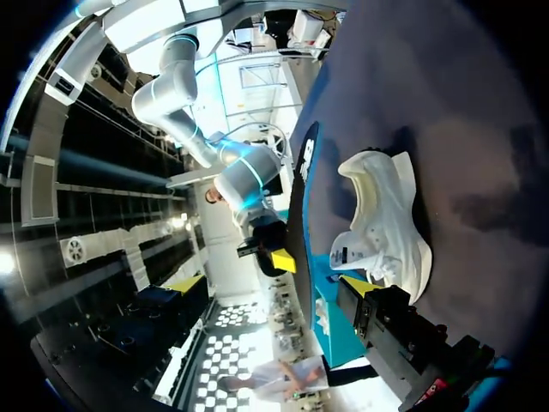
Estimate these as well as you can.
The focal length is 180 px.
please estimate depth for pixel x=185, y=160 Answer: 7.19 m from the camera.
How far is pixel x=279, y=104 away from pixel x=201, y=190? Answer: About 5.43 m apart.
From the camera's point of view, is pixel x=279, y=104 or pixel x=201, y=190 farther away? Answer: Pixel x=201, y=190 sits farther back.
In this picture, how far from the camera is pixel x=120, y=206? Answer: Close to 3.86 m.
